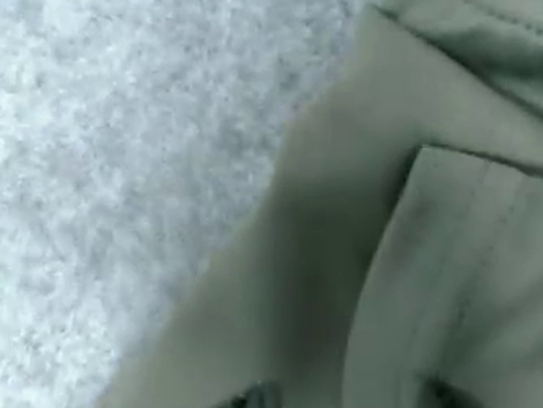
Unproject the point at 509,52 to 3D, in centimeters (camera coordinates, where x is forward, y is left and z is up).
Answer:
(13.5, -4.4, 2.8)

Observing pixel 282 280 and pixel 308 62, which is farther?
pixel 308 62

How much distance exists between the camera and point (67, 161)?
0.583ft

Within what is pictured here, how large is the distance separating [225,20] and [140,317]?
0.070m

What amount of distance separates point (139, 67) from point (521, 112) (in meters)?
0.087

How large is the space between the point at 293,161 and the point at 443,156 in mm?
29

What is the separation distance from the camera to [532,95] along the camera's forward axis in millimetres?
135

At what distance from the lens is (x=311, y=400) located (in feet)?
0.461

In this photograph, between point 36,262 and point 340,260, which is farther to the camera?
point 36,262

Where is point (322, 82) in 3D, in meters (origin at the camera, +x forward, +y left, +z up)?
(0.165, -0.011, 0.027)

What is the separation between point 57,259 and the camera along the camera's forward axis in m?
0.177

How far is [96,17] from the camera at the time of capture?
7.02 inches

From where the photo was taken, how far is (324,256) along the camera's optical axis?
14.2 cm

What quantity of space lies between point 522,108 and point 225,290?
0.219ft

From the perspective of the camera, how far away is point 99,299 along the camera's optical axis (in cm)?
17.4

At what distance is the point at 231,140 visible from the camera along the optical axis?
0.555 feet

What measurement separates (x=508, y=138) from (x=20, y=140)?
11.3 cm

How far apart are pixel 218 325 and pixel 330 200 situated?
1.33 inches

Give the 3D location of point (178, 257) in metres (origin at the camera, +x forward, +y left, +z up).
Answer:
(0.170, 0.021, -0.012)

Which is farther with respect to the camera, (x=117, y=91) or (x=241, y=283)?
(x=117, y=91)

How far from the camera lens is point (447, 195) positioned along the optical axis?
5.27 inches
